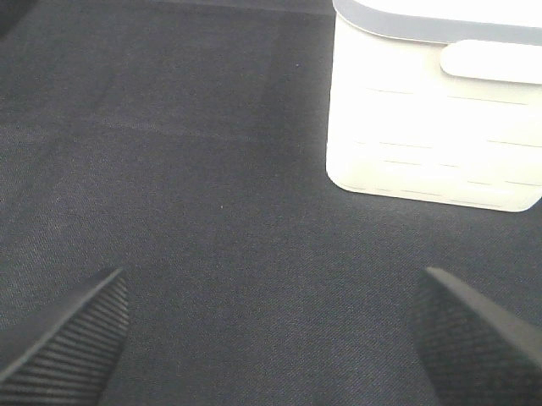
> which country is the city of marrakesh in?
morocco
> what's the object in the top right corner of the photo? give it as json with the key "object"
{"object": "plastic bin"}
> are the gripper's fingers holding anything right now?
no, they're empty
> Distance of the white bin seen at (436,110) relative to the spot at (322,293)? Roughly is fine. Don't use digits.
eighteen centimetres
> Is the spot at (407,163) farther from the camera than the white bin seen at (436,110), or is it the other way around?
the spot at (407,163)
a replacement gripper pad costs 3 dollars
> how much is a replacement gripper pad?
3 dollars
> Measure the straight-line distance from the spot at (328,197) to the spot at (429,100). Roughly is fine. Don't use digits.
sixteen centimetres
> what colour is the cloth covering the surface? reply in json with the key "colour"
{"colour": "black"}
